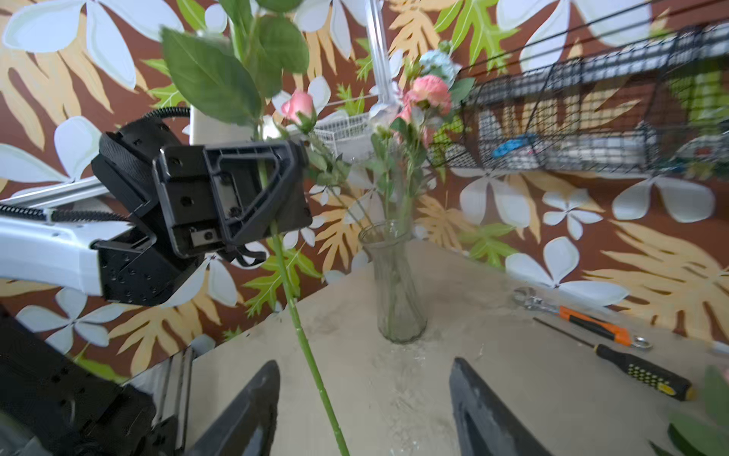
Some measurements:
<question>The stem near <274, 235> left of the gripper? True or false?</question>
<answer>true</answer>
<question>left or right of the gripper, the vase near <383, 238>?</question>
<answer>From what I can see, right.</answer>
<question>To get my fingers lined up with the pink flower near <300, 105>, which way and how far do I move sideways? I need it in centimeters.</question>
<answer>10.7 cm left to line up with the pink flower near <300, 105>.</answer>
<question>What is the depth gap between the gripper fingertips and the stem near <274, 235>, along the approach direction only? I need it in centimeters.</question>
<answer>About 9.6 cm.</answer>
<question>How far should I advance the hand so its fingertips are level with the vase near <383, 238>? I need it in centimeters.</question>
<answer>Looks like 35.4 cm.</answer>
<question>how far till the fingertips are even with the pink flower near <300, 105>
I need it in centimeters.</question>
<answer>39.5 cm along the approach axis.</answer>
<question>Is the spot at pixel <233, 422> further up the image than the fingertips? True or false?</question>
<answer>False.</answer>
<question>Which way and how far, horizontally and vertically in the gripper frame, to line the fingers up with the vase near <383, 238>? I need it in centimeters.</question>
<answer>Aligning the claw with the vase near <383, 238> in the gripper's own frame takes 3.4 cm right and 14.1 cm down.</answer>
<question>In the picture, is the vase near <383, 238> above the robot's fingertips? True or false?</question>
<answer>True.</answer>
